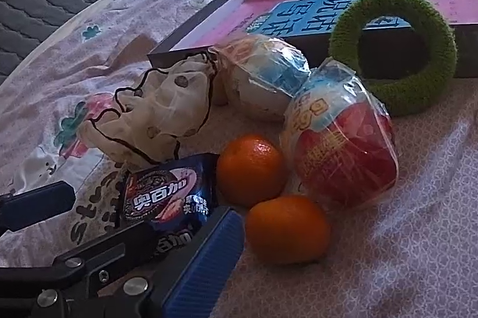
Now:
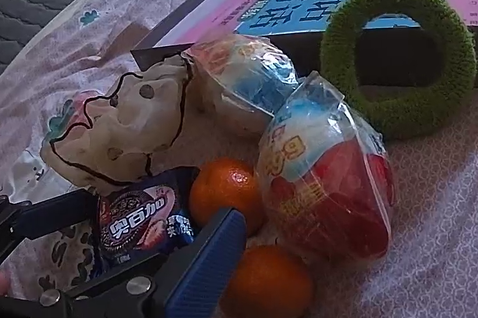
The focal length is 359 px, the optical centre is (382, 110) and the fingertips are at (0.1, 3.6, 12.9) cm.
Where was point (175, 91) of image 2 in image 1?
[204, 82]
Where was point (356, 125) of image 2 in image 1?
[366, 92]
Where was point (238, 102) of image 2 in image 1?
[263, 84]
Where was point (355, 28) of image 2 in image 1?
[358, 27]
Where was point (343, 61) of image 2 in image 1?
[349, 54]
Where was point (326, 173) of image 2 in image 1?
[346, 123]
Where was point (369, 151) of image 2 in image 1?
[377, 111]
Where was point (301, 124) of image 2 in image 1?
[323, 90]
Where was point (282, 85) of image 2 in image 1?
[299, 72]
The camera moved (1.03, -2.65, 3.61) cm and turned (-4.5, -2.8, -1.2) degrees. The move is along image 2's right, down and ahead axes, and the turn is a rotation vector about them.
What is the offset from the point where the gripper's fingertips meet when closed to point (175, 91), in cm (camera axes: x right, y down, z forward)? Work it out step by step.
In image 1: (204, 82)
Lens distortion: too large to triangulate
Depth by eye ~ 16.5 cm
Right of the camera ~ -10.8 cm
Down from the camera ~ -1.0 cm
Offset = (right, down, depth) - fingertips = (-10.8, -1.0, 16.5) - (0.1, 3.6, 12.9) = (-10.9, -4.6, 3.6) cm
Between the fingers? no
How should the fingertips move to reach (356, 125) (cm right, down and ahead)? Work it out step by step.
In image 1: (366, 92)
Lens distortion: small
With the camera's turn undone = (366, 92) rotated by (4.5, 2.8, 1.2) degrees = (384, 63)
Shift in y = 63 - 125 = -62 px
Pixels from centre = 63 - 110 = -47 px
Depth = (focal length * move down - pixels from centre * move ahead) / shift = (359 * (-2.65) - (-47) * 3.61) / (-62) = (-951.35 - (-169.67)) / (-62) = -781.68 / (-62) = 12.6 cm
Right of the camera = (x - centre x) * depth / focal length = (356 - 382) * 12.6 / 359 = -0.9 cm
Down from the camera = (y - centre y) * depth / focal length = (125 - 110) * 12.6 / 359 = 0.5 cm
Offset = (right, down, depth) - fingertips = (-0.9, 0.5, 12.6) - (0.1, 3.6, 12.9) = (-1.0, -3.1, -0.3) cm
Between the fingers? no
